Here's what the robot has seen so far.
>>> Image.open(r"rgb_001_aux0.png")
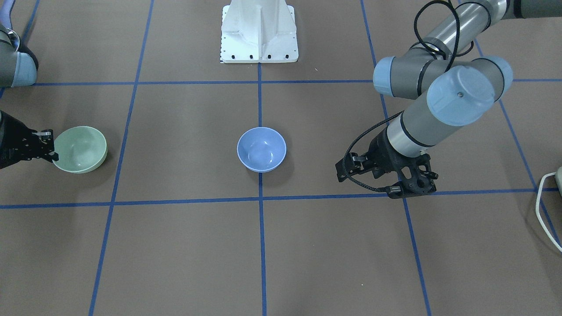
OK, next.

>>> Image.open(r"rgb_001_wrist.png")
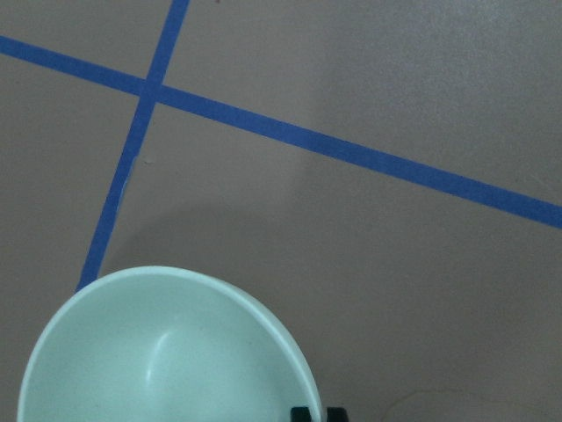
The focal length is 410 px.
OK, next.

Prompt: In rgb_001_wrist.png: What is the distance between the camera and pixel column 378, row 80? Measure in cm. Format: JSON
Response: {"value_cm": 20.4}

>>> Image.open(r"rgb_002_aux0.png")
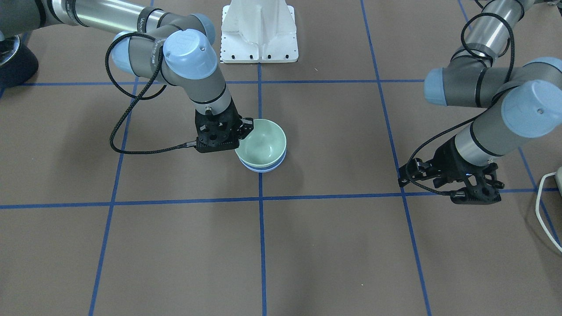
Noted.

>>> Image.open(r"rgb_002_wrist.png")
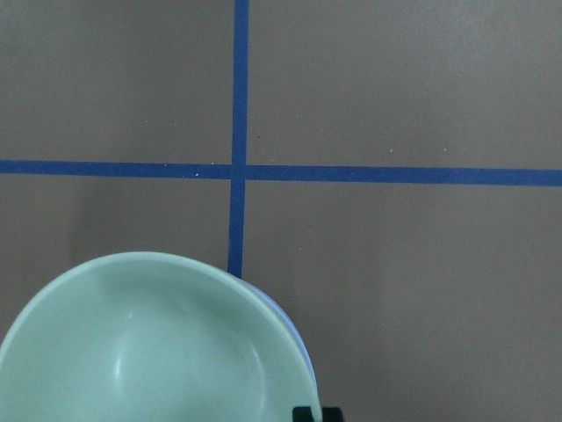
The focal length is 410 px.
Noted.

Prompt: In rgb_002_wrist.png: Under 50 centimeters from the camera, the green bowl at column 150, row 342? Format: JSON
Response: {"value": true}

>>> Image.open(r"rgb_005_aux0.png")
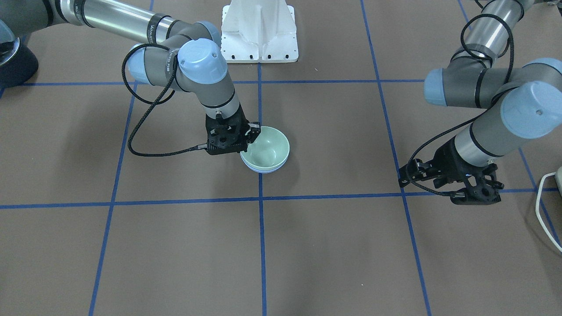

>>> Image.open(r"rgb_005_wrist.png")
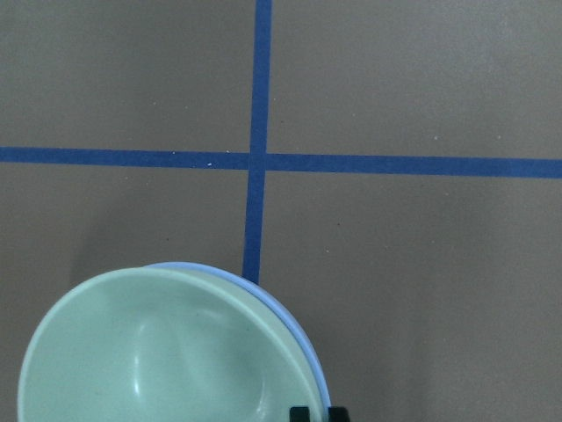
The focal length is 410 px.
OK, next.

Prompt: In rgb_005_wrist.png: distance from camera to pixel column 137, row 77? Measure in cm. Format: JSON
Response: {"value_cm": 25.4}

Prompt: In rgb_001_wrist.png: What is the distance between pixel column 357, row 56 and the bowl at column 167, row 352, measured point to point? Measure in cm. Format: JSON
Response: {"value_cm": 17.8}

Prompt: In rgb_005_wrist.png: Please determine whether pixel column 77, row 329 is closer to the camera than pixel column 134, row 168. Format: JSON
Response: {"value": true}

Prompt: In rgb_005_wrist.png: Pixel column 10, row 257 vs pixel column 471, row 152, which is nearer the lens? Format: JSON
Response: {"value": "pixel column 471, row 152"}

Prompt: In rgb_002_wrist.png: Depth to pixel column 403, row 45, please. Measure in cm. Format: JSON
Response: {"value_cm": 25.9}

